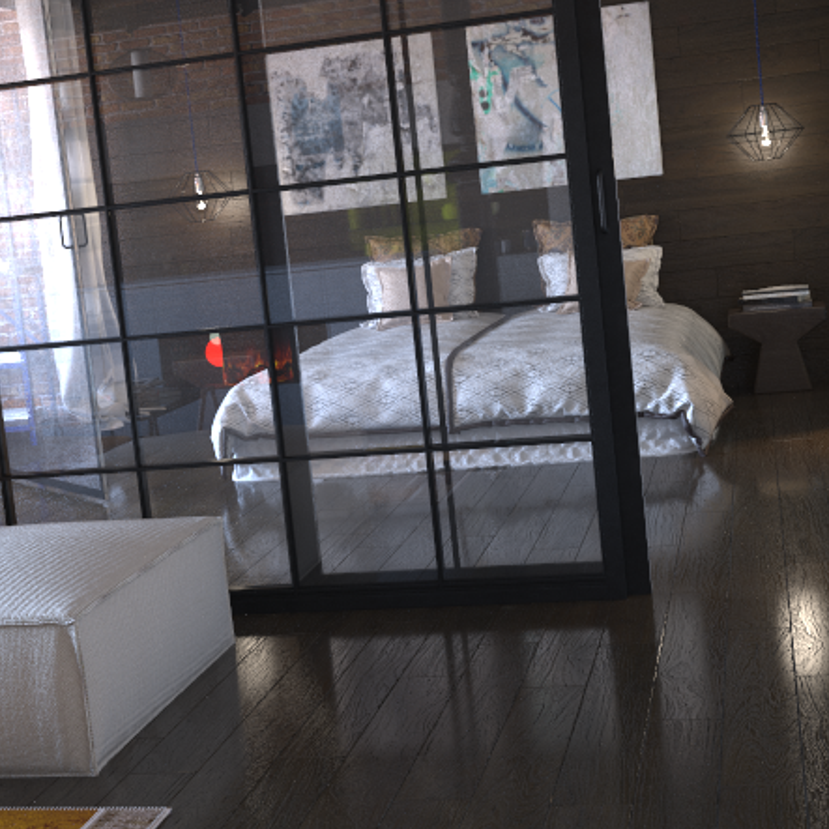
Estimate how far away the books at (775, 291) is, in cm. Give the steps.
Edges: (741, 293), (809, 289)
Physical size ≈ 32.8 cm
Size in pixels = √((809 − 741)² + (293 − 289)²) = 68 px
Focal length ≈ 1660 px
Depth = focal length × physical size ÷ size in pixels = 1660 × 32.8 ÷ 68 = 800.7 cm
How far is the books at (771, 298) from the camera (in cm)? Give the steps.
Edges: (740, 299), (811, 295)
Physical size ≈ 34.4 cm
Size in pixels = √((811 − 740)² + (299 − 295)²) = 71 px
Depth = focal length × physical size ÷ size in pixels = 1660 × 34.4 ÷ 71 = 804.3 cm
